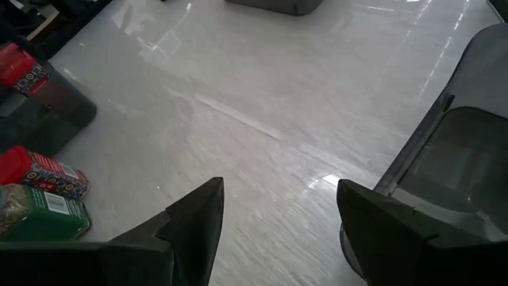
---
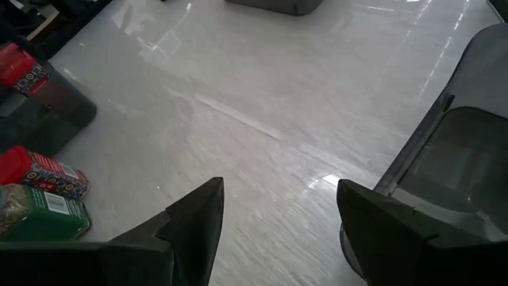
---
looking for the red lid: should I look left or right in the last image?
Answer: left
